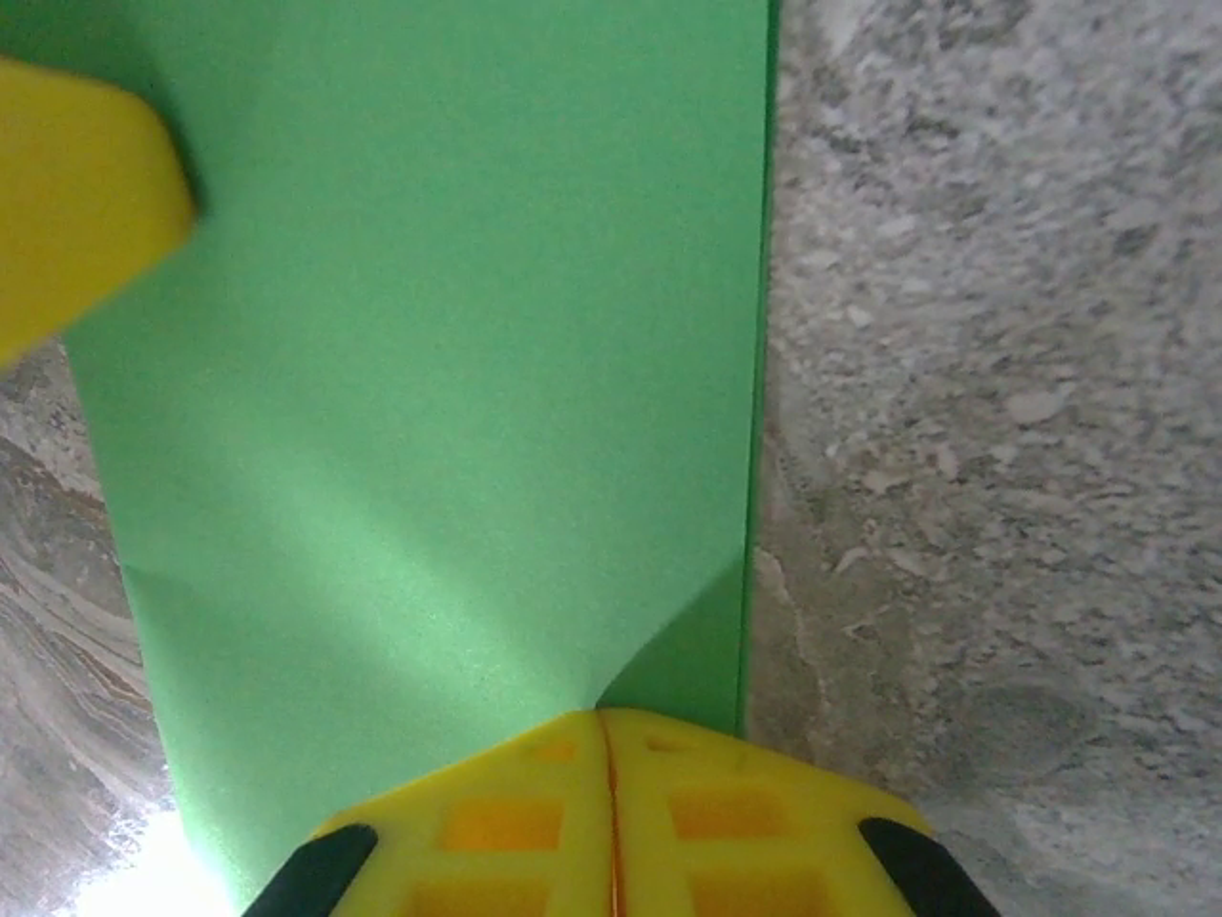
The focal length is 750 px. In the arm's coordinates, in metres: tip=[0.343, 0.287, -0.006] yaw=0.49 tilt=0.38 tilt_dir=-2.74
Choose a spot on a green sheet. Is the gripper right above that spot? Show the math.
Green sheet: pixel (422, 415)
Where the gripper would land: (621, 741)
Error right in the picture ≈ -0.022 m
Error up in the picture ≈ 0.042 m
Picture right, in the arm's axes = (cos(yaw), sin(yaw)) = (cos(0.49), sin(0.49)) = (0.882, 0.471)
Picture up, in the arm's axes = (-sin(yaw), cos(yaw)) = (-0.471, 0.882)
Move = error right * picture right + error up * picture up = -0.022 * (0.882, 0.471) + 0.042 * (-0.471, 0.882) = (-0.039, 0.027) m
Target = tip + move = (0.343, 0.287) + (-0.039, 0.027) = (0.304, 0.314) m
Distance to move = sqrt((-0.039)^2 + 0.027^2) = 0.047 m
Lined up (within 0.02 m)? 0.047 >= 0.02, so no
